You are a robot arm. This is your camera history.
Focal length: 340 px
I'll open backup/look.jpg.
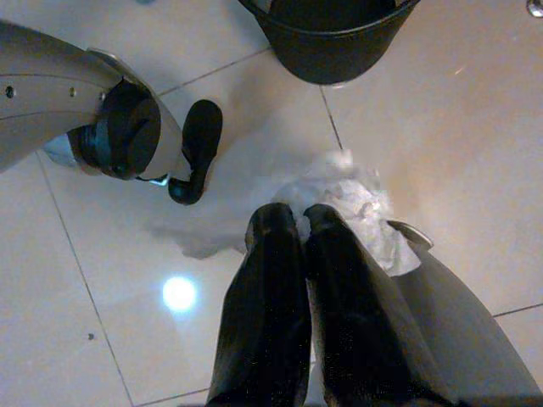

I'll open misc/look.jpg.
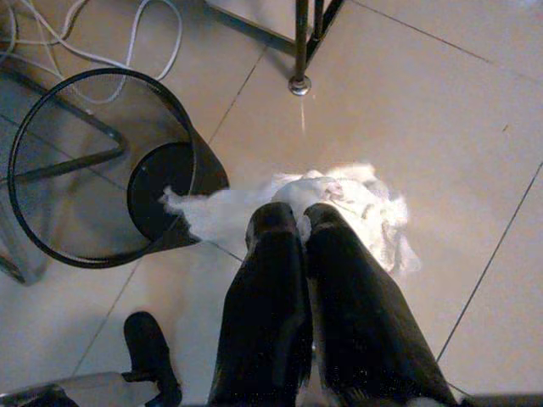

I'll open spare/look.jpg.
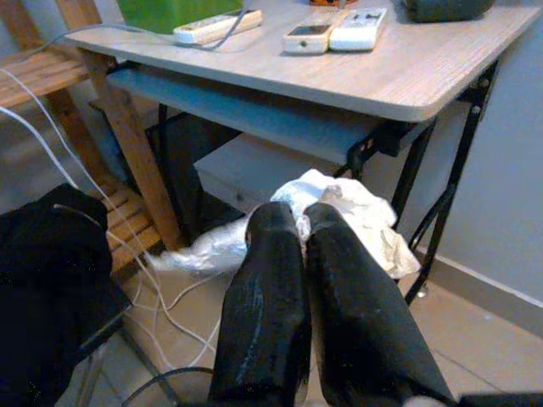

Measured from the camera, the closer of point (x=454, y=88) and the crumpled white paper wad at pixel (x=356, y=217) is the crumpled white paper wad at pixel (x=356, y=217).
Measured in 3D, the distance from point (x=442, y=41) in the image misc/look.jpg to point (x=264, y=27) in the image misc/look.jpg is 14.4 inches.
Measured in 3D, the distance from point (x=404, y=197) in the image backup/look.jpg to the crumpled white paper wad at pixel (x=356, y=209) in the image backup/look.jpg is 20.7 inches.
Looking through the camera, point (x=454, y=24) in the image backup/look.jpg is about 22.4 inches away.
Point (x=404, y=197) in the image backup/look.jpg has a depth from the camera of 23.6 inches.
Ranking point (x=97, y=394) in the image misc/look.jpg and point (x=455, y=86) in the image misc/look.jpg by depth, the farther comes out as point (x=455, y=86) in the image misc/look.jpg.
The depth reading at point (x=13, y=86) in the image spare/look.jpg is 25.1 inches.
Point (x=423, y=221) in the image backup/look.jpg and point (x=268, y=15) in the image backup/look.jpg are 17.2 inches apart.
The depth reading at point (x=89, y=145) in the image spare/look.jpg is 41.9 inches.
